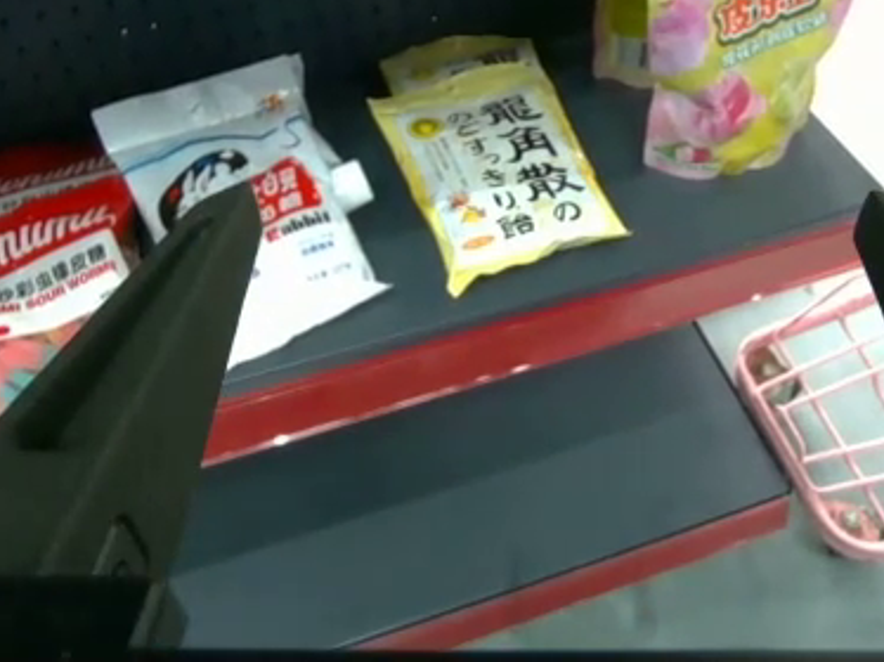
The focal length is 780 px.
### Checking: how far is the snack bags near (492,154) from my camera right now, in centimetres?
Somewhere near 56.1 centimetres.

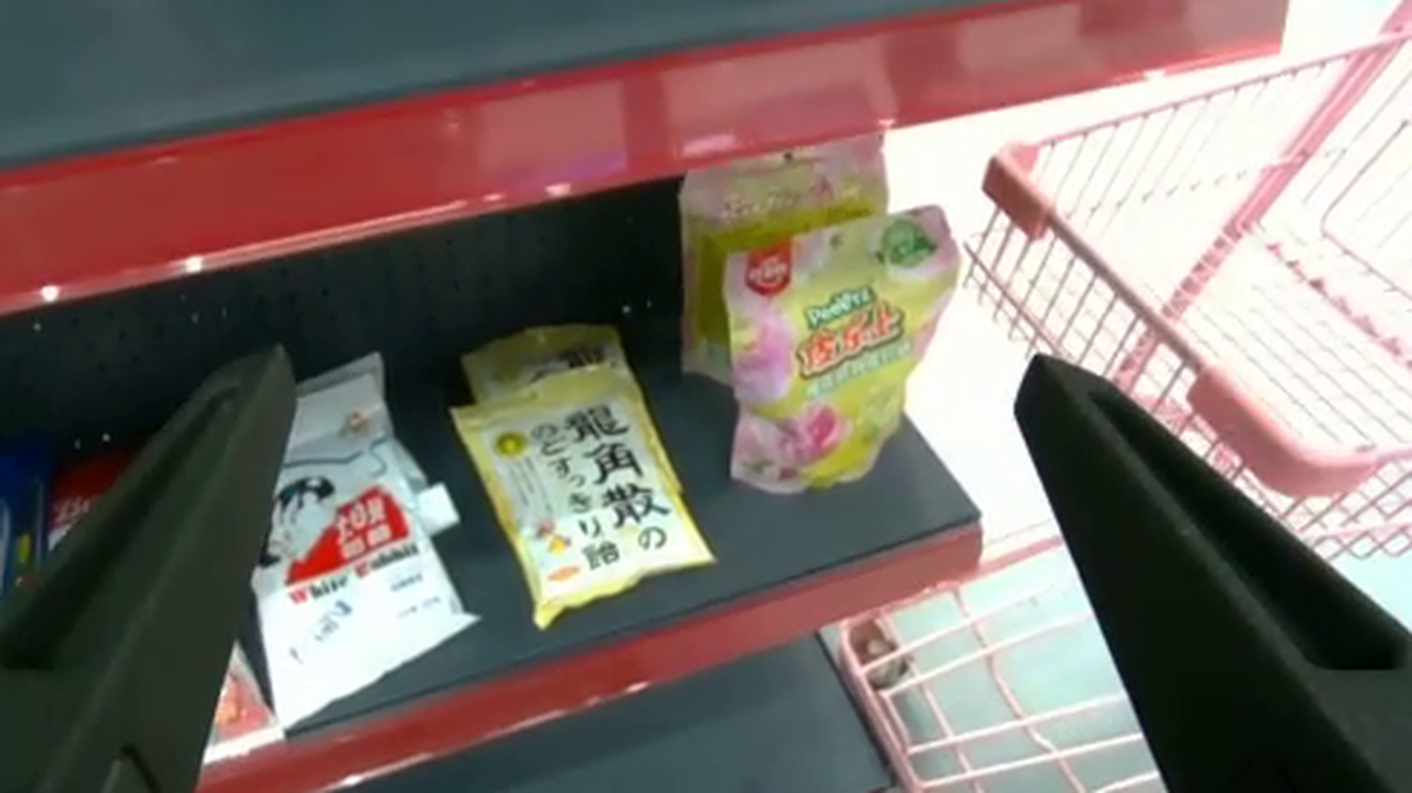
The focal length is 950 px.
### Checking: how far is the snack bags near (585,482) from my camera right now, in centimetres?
Somewhere near 67.6 centimetres.

